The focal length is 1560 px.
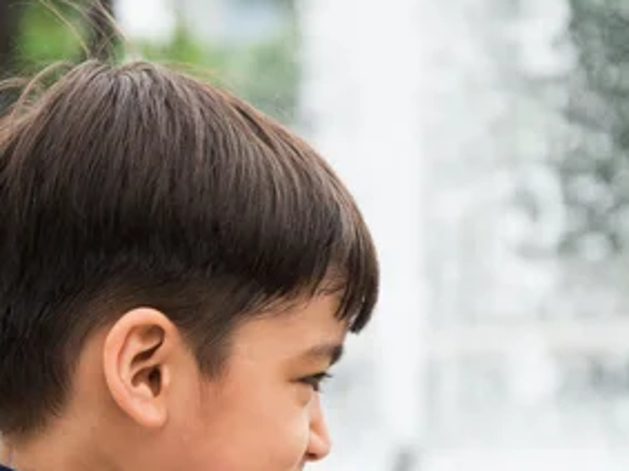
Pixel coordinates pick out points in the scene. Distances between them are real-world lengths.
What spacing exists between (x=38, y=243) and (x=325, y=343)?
0.20m

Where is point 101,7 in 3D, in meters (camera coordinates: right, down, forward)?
(-0.17, -0.18, 1.23)

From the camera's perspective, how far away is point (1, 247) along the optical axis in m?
1.02

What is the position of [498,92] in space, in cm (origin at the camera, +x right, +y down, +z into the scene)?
(110, -86, 933)

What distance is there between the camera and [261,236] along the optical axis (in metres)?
0.98

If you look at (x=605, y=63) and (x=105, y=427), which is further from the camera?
(x=605, y=63)

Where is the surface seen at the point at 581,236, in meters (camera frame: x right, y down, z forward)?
(2.25, 0.01, 13.06)

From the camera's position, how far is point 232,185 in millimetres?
972

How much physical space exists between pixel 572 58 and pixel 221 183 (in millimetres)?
12465

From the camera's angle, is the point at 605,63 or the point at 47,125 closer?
the point at 47,125

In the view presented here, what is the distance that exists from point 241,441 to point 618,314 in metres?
11.5

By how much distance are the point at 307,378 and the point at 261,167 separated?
0.15 metres

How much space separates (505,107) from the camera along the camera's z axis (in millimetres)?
9617

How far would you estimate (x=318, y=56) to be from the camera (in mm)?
10036

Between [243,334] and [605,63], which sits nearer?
[243,334]

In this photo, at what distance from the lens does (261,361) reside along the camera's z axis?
3.25ft

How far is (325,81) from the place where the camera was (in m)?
9.20

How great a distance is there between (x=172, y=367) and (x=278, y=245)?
10 cm

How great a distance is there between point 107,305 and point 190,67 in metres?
0.32

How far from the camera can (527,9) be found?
31.3 ft

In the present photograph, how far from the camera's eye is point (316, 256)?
100 cm
